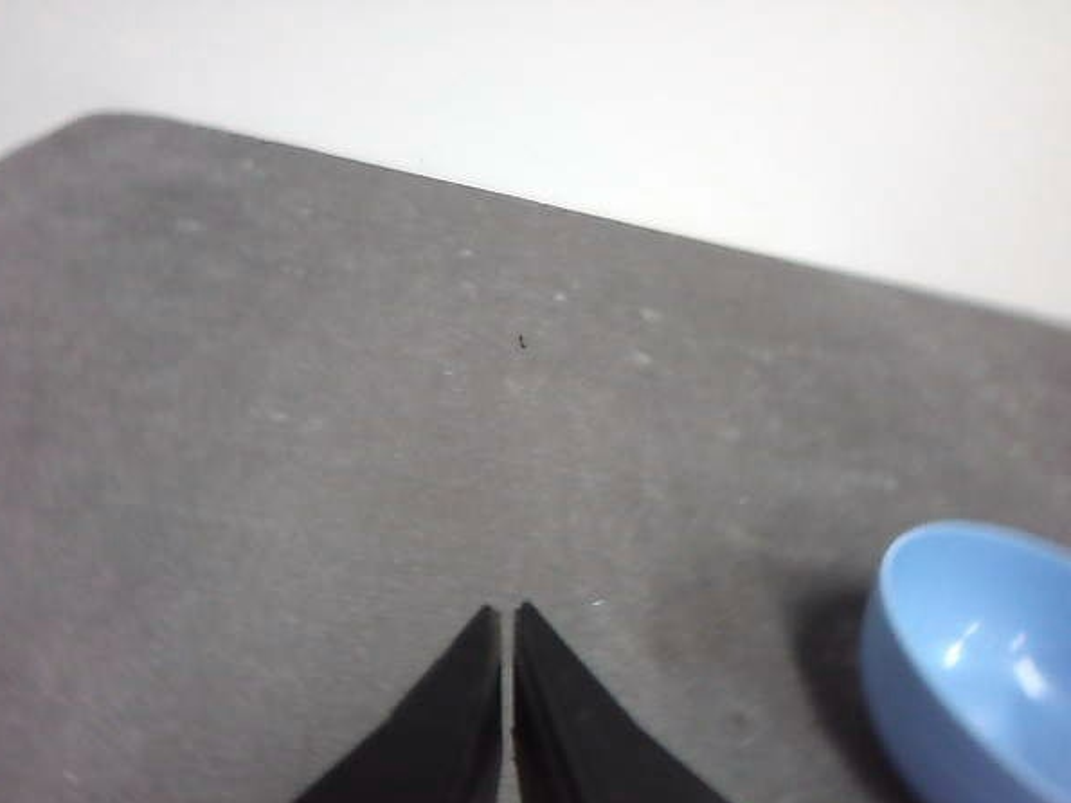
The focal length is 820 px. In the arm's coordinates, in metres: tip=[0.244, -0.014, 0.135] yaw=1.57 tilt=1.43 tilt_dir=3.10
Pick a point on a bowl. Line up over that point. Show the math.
Bowl: pixel (981, 674)
Spot straight below the gripper: below the image
Error right in the image ≈ 0.204 m
Error up in the image ≈ 0.130 m
Image right, in the arm's axes = (cos(yaw), sin(yaw)) = (cos(1.57), sin(1.57)) = (0.001, 1.000)
Image up, in the arm's axes = (-sin(yaw), cos(yaw)) = (-1.000, 0.001)
Move = error right × image right + error up × image up = 0.204 × (0.001, 1.000) + 0.130 × (-1.000, 0.001) = (-0.130, 0.204) m
Goal = tip + move = (0.244, -0.014) + (-0.130, 0.204) = (0.114, 0.190) m
Length of the move = √((-0.130)² + 0.204²) = 0.242 m
Already lined up (within 0.02 m)? 0.242 ≥ 0.02, so no
